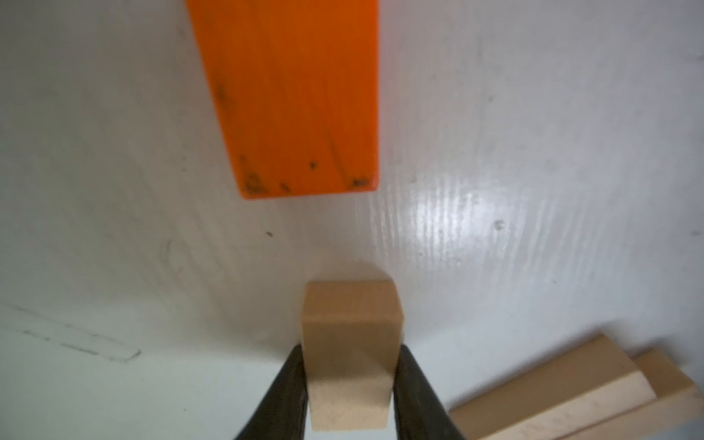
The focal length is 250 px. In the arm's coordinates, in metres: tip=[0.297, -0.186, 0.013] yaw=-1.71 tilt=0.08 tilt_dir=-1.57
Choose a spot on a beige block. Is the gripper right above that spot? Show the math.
Beige block: pixel (349, 323)
Going straight down, the gripper lands at: (350, 357)
Gap right in the picture ~ 0.000 m
Gap up in the picture ~ 0.032 m
Picture right, in the arm's axes = (cos(yaw), sin(yaw)) = (cos(-1.71), sin(-1.71)) = (-0.139, -0.990)
Picture up, in the arm's axes = (-sin(yaw), cos(yaw)) = (0.990, -0.139)
Move = gap right * picture right + gap up * picture up = 0.000 * (-0.139, -0.990) + 0.032 * (0.990, -0.139) = (0.032, -0.004) m
New position = tip + move = (0.297, -0.186) + (0.032, -0.004) = (0.329, -0.190) m
Length of the move = sqrt(0.032**2 + (-0.004)**2) = 0.032 m
Lined up (within 0.02 m)? 0.032 >= 0.02, so no
